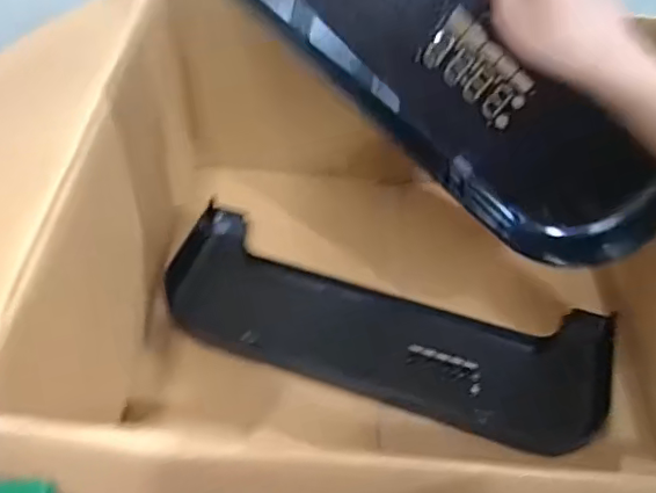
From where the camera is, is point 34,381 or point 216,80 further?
point 216,80

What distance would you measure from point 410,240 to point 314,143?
18.2 centimetres

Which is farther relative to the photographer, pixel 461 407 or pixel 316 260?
pixel 316 260

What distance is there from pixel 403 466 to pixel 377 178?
21.42 inches

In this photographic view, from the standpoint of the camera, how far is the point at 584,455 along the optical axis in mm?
663

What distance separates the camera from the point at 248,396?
27.36 inches

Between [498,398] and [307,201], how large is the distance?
14.12 inches

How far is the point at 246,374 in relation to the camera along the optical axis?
0.709 metres

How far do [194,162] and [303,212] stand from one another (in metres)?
0.159

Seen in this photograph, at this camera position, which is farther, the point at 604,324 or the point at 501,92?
the point at 604,324

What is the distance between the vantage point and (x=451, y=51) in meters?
0.475

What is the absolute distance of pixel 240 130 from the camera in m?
0.863

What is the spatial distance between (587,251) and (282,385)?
0.356 m

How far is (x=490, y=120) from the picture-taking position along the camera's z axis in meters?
0.491

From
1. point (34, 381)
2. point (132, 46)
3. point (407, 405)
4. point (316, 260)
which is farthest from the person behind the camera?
point (316, 260)

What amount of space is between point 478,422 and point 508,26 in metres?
0.426

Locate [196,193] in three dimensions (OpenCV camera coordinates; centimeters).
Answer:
(-17.0, -6.9, 85.3)

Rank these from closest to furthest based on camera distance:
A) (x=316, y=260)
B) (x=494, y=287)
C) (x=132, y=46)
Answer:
1. (x=132, y=46)
2. (x=316, y=260)
3. (x=494, y=287)

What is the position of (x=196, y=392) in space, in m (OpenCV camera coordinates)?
(-0.138, 0.153, 0.693)

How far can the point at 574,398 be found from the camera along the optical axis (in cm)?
69.9

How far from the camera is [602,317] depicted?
2.410 ft

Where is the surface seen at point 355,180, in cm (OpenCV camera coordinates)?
(3.6, -8.8, 87.8)

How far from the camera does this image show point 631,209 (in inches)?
20.57
